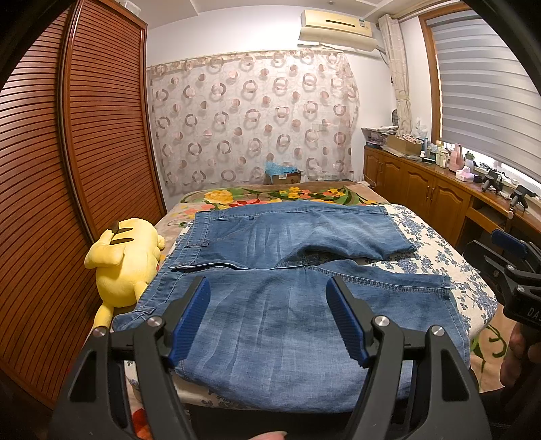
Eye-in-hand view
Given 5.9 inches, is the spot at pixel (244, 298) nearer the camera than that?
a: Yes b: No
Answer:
b
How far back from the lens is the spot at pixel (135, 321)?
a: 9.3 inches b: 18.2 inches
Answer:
a
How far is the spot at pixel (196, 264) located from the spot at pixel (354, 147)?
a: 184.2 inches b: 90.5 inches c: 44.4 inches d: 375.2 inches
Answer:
b
